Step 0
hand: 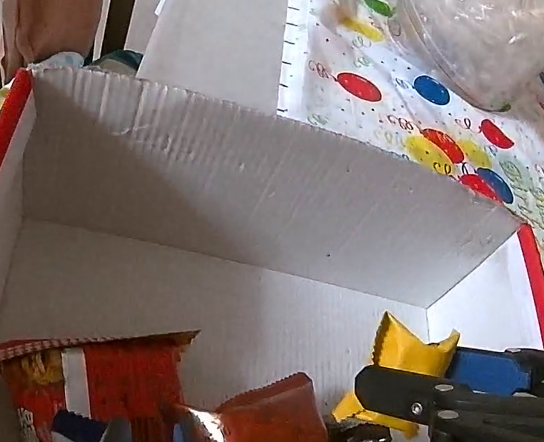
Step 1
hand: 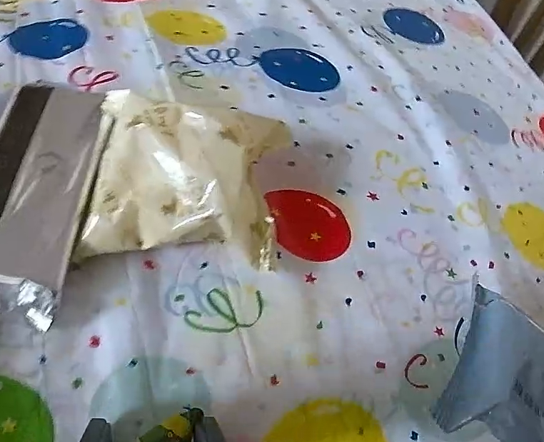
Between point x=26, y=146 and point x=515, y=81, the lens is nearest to point x=26, y=146.
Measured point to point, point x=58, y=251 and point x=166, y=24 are 6.7 in apart.
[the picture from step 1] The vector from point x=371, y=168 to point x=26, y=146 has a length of 6.1 in.
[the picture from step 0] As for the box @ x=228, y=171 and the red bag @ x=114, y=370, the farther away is the box.
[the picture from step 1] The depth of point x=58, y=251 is 6.6 in.
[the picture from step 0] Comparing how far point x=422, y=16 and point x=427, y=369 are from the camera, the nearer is point x=427, y=369.
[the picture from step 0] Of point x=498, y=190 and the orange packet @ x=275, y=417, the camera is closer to the orange packet @ x=275, y=417.
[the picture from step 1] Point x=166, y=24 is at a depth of 11.2 in.
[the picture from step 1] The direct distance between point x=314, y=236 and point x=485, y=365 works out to 3.7 in.
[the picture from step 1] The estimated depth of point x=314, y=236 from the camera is 8.7 in.
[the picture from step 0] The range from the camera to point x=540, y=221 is 20.0 in.
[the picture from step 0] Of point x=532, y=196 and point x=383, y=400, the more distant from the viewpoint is point x=532, y=196.
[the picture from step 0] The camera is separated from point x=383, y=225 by 11.6 in.
